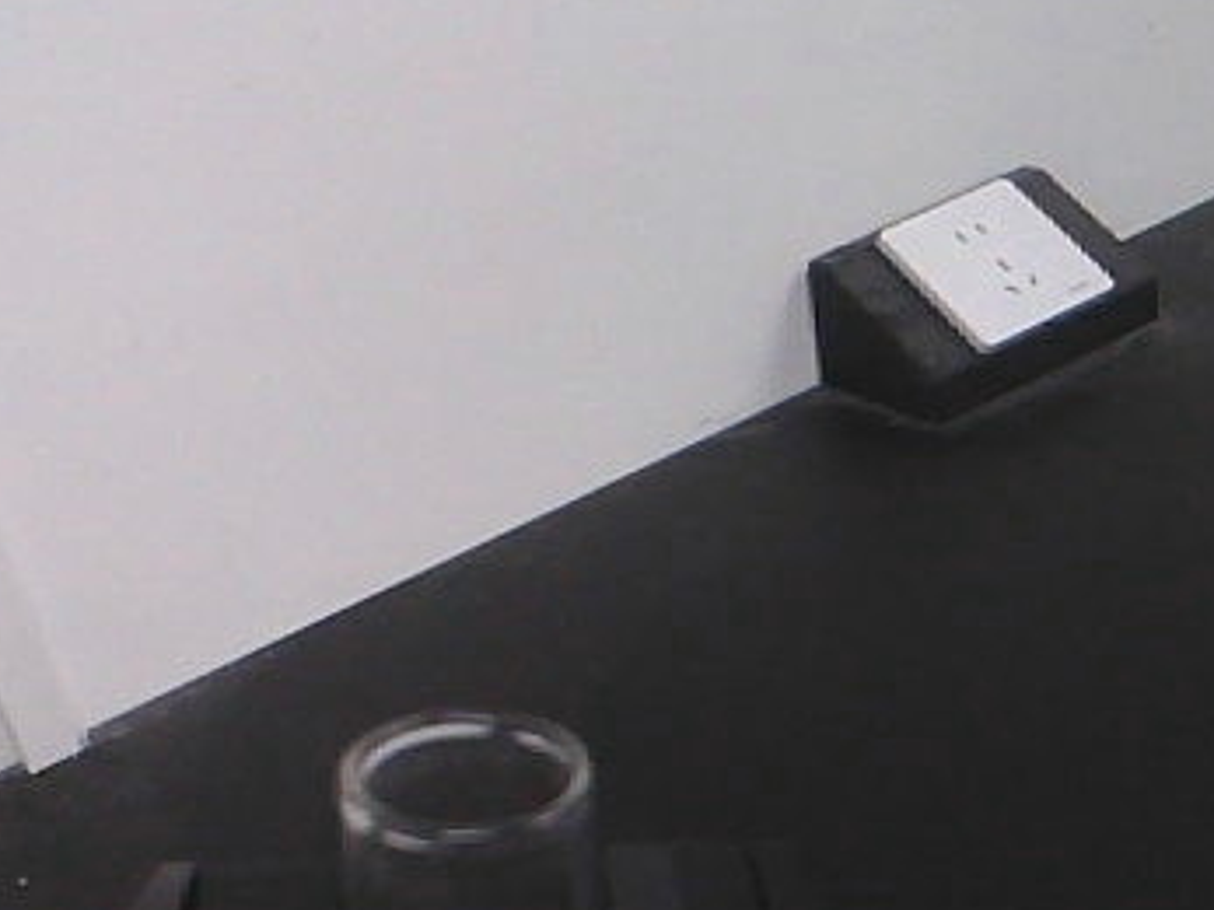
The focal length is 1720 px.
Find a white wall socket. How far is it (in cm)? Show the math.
Location: (981, 257)
Edge pixels: (939, 208), (1052, 321)
Apparent size = sqrt((1052 - 939)^2 + (321 - 208)^2) = 160 px
True size: about 8.4 cm
Depth = focal length * true size / apparent size = 1720 * 8.4 / 160 = 90.3 cm
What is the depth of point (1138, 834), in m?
0.554
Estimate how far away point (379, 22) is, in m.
0.721
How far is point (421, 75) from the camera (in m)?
0.737
